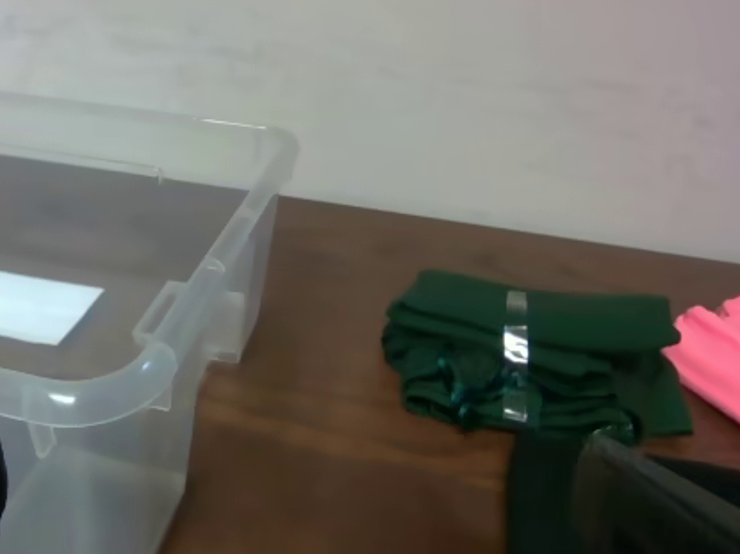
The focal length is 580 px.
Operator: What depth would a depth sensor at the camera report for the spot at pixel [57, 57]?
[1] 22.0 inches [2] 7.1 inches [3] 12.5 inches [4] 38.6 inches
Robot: [1]
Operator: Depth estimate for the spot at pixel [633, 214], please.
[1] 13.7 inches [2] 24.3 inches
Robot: [2]
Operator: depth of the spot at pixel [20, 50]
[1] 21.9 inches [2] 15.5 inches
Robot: [1]
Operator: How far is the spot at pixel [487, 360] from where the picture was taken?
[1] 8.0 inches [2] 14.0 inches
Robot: [2]
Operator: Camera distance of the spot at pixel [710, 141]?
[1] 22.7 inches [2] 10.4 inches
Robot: [1]
